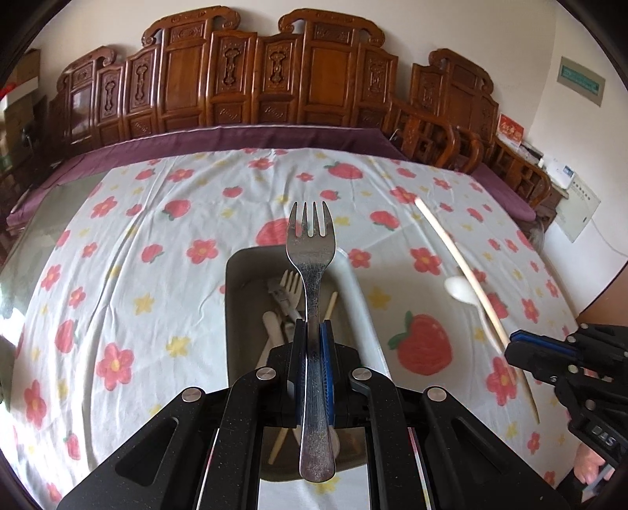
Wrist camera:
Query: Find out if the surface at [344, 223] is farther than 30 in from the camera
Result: No
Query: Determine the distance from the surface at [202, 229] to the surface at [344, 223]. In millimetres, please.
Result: Around 215 mm
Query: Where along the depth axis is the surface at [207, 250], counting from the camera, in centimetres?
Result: Around 30 cm
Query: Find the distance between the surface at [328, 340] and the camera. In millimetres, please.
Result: Around 100 mm
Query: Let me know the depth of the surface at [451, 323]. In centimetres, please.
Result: Around 27 cm
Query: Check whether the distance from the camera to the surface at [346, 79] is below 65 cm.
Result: No
